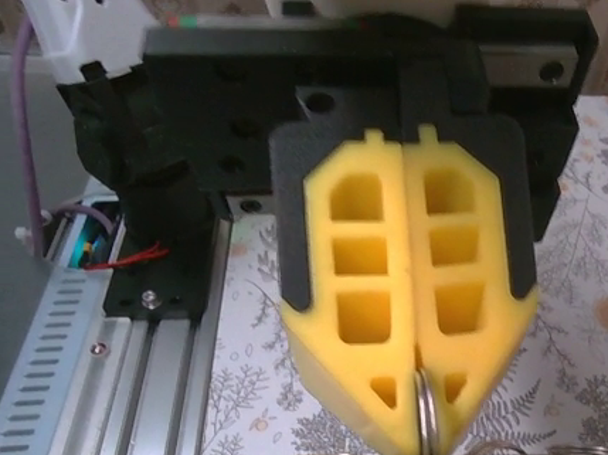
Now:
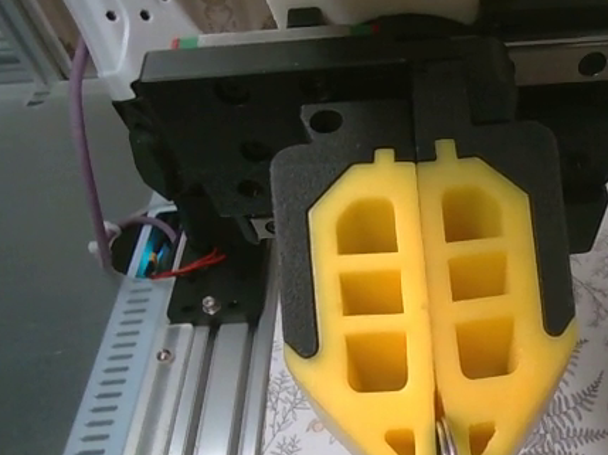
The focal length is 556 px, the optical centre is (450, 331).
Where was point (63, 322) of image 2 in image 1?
out of view
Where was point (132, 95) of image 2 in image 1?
[81, 78]
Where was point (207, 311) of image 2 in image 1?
[147, 305]
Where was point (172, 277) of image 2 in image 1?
[109, 268]
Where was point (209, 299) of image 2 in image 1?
[149, 294]
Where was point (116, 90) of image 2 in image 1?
[63, 72]
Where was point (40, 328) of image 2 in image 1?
out of view
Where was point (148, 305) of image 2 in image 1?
[81, 297]
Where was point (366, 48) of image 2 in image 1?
moved
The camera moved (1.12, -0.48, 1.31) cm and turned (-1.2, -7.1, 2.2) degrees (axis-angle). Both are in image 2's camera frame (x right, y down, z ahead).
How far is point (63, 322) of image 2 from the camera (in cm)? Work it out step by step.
Match in image 1: out of view, so can't triangulate
Depth by eye ≈ 42.8 cm
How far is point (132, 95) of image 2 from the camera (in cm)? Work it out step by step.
Match in image 1: (81, 78)
Lens distortion: too large to triangulate
Depth by eye ≈ 34.1 cm
